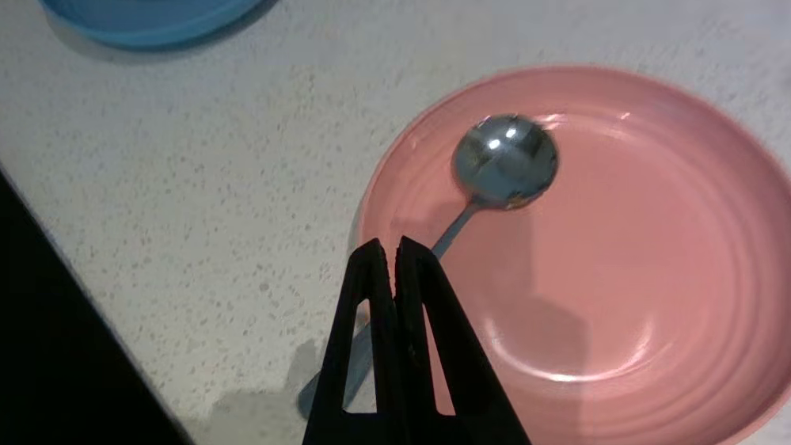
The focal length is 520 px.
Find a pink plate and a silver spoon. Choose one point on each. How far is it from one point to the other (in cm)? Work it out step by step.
Pink plate: pixel (664, 306), depth ≈ 22.8 cm
Silver spoon: pixel (507, 158), depth ≈ 24.1 cm
Gap across the image ≈ 9.5 cm
Depth gap = 24.1 - 22.8 = 1.3 cm
Straight-line distance = √(gap across the image² + depth gap²) = √(9.5² + 1.3²) = 9.6 cm
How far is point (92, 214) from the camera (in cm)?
29.8
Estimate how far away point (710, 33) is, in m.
0.27
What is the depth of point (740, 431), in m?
0.19
